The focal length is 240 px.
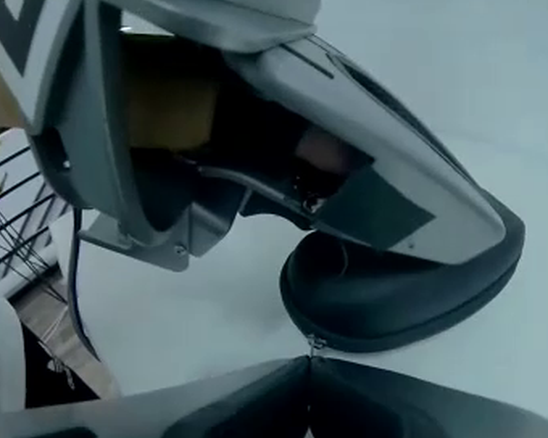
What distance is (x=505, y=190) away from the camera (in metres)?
0.232

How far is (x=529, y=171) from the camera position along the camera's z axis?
0.879 feet

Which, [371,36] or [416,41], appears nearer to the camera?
[416,41]

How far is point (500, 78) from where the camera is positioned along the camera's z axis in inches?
11.72

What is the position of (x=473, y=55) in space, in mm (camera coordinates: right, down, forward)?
(348, -315, 314)

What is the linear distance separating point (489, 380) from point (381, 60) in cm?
56.8

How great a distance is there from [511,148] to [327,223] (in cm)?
51.7

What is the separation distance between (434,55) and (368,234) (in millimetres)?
503

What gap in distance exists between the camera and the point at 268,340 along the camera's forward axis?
145mm

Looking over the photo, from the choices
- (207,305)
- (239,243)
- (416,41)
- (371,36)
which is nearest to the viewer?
(207,305)

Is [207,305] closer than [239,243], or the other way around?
[207,305]

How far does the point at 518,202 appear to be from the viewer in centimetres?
20.9

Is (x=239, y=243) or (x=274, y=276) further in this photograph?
(x=239, y=243)

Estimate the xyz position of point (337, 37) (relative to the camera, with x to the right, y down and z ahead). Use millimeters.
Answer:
(130, -416, 477)

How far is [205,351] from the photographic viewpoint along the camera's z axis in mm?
148

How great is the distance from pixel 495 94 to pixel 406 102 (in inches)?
7.03

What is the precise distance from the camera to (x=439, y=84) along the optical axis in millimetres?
383

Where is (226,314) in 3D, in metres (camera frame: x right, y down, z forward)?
(-0.035, 0.068, 0.167)

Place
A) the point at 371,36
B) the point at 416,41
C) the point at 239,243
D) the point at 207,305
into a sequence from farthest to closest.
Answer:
1. the point at 371,36
2. the point at 416,41
3. the point at 239,243
4. the point at 207,305

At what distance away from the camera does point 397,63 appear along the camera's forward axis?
1.382 feet

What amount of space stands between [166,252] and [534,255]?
0.288 meters

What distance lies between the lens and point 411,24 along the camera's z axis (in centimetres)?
36.3
